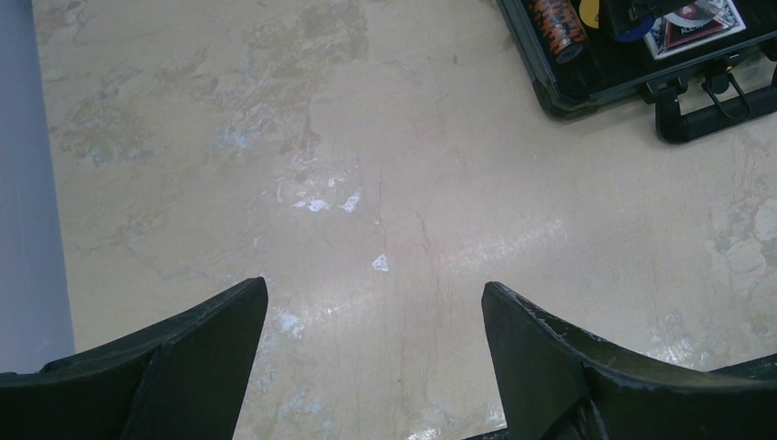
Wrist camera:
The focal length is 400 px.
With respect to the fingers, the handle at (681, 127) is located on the right.
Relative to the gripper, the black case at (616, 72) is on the right.
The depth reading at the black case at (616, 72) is 38.9 cm.
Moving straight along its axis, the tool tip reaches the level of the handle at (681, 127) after 23.7 cm.
